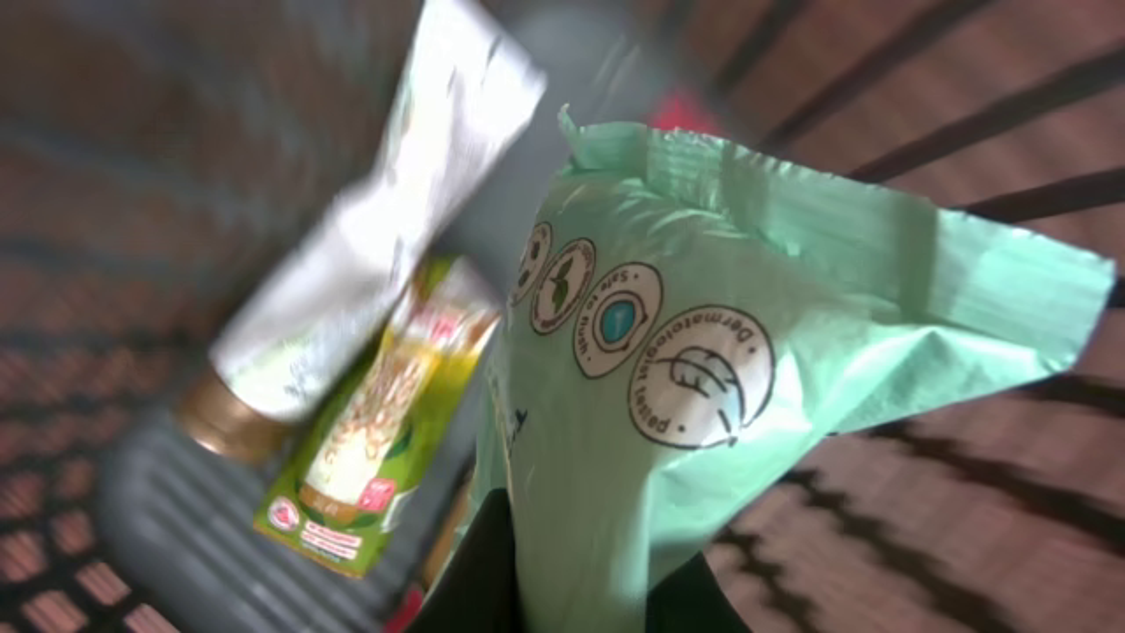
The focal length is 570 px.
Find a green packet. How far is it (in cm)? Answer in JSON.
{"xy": [329, 510], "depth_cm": 23.8}
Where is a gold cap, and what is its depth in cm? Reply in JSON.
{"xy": [224, 424], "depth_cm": 23.7}
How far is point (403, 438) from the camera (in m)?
0.244
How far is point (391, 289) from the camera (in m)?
0.243
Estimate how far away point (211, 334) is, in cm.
25.4
